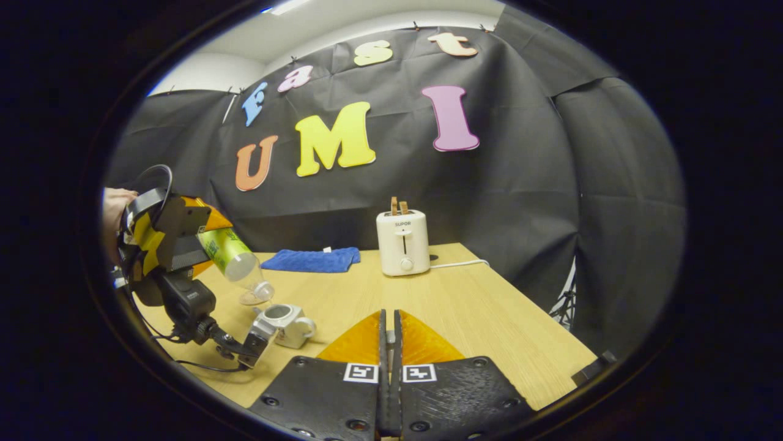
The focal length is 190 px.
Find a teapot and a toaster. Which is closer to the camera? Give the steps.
Teapot: pixel (286, 318), depth ≈ 20.0 cm
Toaster: pixel (402, 241), depth ≈ 46.9 cm
Comparison: 20.0 < 46.9
Closer to the camera: teapot
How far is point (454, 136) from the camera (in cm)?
57.8
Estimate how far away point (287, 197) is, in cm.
76.2
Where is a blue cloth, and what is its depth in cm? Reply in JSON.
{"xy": [312, 258], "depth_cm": 63.6}
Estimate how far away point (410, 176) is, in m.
0.666
